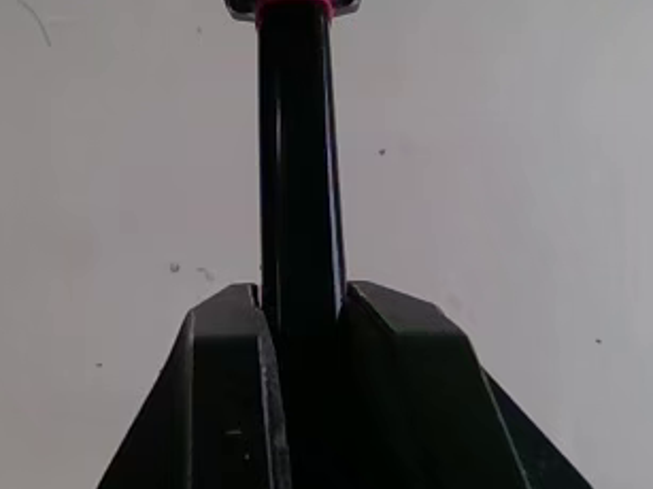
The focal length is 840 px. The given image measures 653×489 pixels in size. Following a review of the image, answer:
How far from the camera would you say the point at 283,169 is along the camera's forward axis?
3.93 inches

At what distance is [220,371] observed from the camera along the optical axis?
0.073 m

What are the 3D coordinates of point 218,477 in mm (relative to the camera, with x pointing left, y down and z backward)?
(8, 18, -62)

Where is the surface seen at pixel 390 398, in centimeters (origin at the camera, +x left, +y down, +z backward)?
(-0.5, 1.3, -7.4)

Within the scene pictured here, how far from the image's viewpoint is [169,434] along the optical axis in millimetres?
67

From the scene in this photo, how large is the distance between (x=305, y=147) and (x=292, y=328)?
0.023 metres

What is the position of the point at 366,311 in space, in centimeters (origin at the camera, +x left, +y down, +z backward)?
(-0.4, 0.7, -9.0)

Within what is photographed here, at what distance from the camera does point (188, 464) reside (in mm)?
63

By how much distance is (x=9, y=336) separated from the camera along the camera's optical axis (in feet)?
0.540

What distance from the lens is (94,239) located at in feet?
0.584

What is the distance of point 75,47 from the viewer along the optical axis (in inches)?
7.62

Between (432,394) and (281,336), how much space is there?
0.86 inches

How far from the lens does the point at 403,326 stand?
0.275 ft

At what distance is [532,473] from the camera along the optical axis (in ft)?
0.224
